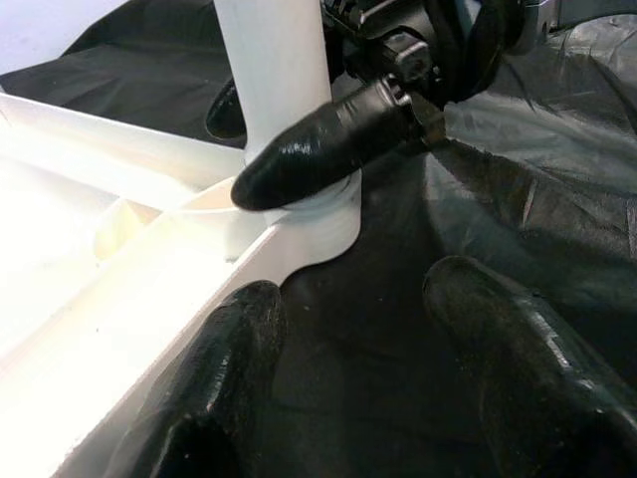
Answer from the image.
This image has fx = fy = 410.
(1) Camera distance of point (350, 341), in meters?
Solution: 0.160 meters.
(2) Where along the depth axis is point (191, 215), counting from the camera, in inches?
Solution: It's roughly 7.0 inches from the lens.
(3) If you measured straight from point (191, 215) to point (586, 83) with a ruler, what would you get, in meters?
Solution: Close to 0.265 meters.
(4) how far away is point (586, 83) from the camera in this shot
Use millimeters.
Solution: That's 265 millimeters.
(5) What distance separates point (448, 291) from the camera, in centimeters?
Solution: About 9.1 centimeters.
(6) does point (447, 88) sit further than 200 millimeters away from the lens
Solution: No
